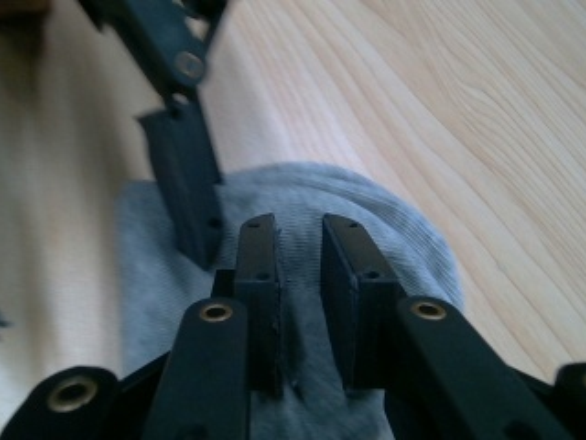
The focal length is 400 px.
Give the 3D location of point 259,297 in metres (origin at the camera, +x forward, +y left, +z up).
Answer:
(0.065, 0.006, -0.013)

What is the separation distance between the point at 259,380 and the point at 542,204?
153 millimetres

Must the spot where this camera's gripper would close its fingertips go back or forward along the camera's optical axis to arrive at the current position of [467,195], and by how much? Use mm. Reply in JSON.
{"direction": "forward", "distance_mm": 49}

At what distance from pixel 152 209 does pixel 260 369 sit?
0.197 ft

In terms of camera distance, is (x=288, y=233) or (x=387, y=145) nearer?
(x=288, y=233)

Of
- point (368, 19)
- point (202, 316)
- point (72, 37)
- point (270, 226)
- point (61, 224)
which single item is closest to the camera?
point (202, 316)

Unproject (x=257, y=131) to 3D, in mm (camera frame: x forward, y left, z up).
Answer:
(148, 14, 33)

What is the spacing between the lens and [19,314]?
0.322ft

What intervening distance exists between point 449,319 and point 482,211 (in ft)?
0.365

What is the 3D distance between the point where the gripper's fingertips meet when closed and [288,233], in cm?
1.7

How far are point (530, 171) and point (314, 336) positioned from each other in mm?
142

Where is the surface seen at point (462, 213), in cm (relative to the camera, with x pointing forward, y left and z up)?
(15.6, -6.4, 0.2)

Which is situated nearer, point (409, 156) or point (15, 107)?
point (15, 107)

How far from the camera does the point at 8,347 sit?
0.094 m

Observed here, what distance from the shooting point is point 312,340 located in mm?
85

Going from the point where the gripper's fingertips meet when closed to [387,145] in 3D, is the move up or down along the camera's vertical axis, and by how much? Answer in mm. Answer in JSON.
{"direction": "up", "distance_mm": 36}

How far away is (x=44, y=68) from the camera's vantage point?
0.135 meters

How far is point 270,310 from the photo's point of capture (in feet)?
0.216

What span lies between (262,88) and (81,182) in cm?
7.8

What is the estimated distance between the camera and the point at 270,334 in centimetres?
6.6

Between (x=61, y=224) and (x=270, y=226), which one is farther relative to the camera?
(x=61, y=224)

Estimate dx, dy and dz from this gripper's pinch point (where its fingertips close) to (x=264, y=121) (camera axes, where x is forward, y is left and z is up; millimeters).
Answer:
(38, 12, 44)

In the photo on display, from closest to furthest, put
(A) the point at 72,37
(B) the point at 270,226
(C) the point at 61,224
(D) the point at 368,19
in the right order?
(B) the point at 270,226
(C) the point at 61,224
(A) the point at 72,37
(D) the point at 368,19

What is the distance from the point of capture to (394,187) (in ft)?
0.500

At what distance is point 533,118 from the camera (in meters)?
0.197

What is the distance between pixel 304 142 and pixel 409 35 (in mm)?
98

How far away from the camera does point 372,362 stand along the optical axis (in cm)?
7.0
